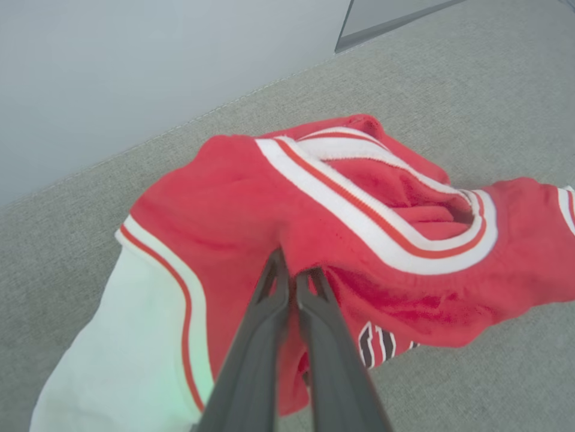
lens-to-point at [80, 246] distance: 0.193 meters
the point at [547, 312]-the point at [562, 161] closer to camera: the point at [547, 312]
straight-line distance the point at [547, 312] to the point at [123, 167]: 0.336 meters
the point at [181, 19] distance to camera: 0.290 meters
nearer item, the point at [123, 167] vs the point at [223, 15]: the point at [123, 167]
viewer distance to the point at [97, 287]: 0.184 meters
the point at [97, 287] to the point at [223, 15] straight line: 0.294 meters
